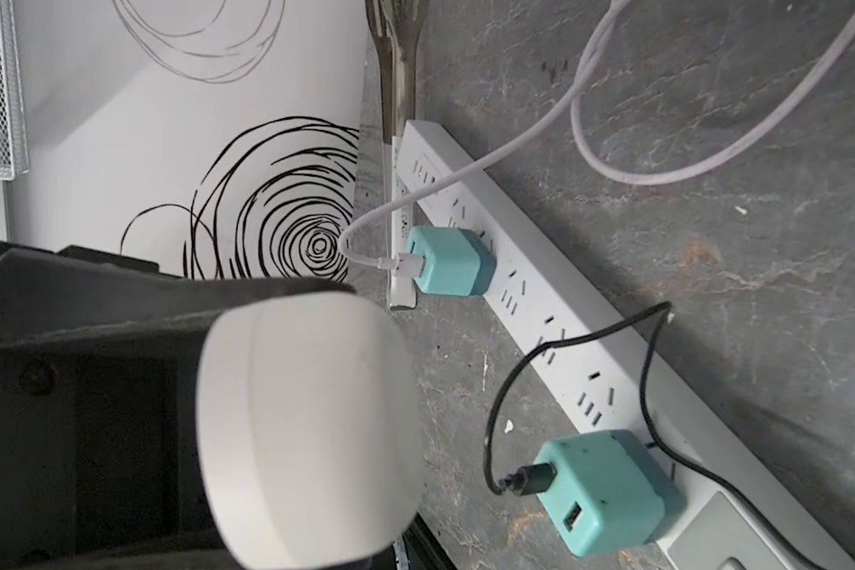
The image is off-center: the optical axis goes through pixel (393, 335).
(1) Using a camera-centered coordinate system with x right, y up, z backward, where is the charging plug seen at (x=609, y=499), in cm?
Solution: (9.2, -6.7, -24.2)
